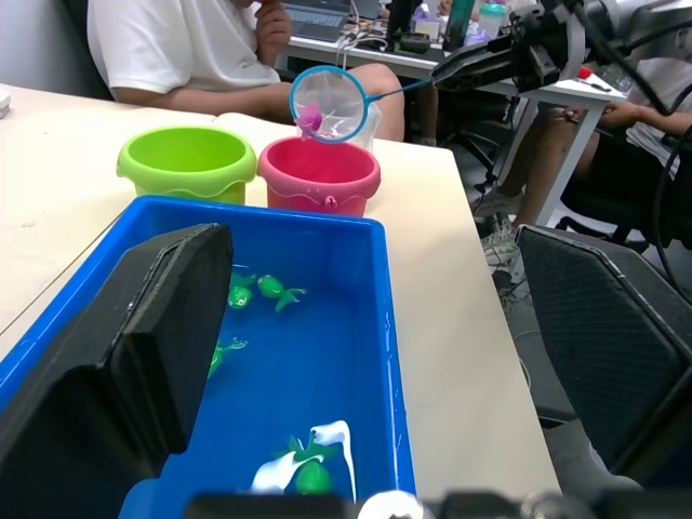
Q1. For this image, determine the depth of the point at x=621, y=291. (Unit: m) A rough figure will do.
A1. 0.07

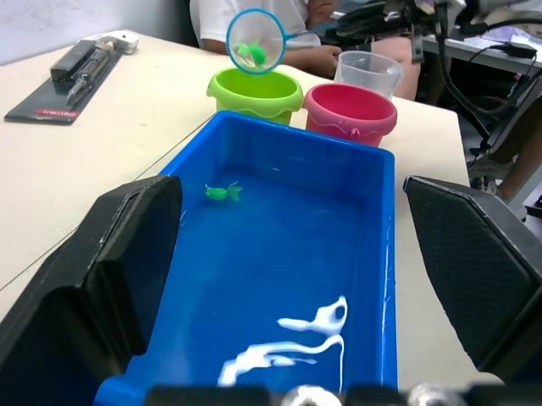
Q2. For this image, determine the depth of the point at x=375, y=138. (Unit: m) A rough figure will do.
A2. 0.38

